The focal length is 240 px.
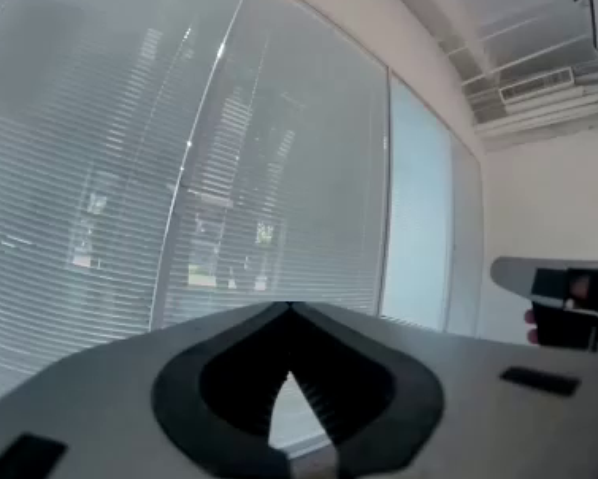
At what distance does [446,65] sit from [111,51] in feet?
11.717

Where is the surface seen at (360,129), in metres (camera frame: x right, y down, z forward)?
(0.391, -0.662, 1.338)

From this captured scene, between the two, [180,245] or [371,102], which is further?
[371,102]

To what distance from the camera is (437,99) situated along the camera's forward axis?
2.045m

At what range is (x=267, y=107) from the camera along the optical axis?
3.169 feet

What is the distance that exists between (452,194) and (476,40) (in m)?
2.055

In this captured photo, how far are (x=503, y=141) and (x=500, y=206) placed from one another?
3.259 ft

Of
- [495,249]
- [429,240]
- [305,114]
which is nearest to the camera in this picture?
[305,114]

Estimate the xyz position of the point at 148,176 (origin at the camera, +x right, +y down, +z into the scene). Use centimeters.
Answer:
(-53.0, -20.0, 72.9)

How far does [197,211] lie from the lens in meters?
0.848

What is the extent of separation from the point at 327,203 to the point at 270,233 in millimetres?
359

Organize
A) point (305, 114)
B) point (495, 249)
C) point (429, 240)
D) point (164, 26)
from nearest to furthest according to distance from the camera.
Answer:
point (164, 26), point (305, 114), point (429, 240), point (495, 249)

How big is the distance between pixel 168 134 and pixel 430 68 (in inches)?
107.65

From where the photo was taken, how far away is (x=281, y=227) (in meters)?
1.068

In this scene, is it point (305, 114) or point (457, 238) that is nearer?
point (305, 114)

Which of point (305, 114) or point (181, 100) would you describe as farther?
point (305, 114)

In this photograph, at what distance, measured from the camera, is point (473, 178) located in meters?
2.663

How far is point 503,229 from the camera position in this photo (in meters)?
2.841

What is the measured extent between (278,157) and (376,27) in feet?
5.302

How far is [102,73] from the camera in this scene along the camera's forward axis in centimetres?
56.3

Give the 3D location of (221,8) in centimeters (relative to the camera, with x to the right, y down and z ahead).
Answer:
(-36.7, -106.9, 75.8)

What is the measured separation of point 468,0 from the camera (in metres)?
1.487

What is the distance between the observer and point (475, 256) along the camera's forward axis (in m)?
2.676
